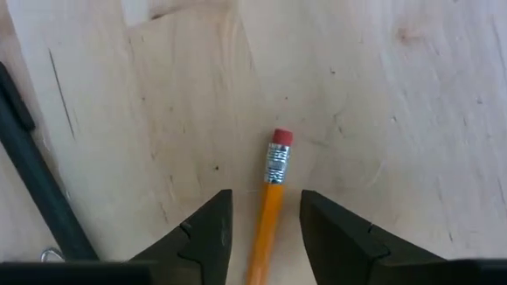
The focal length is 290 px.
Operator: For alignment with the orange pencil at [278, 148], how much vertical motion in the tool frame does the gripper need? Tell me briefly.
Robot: Around 23 mm up, I think.
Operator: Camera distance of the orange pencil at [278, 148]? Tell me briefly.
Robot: Roughly 101 mm from the viewpoint.
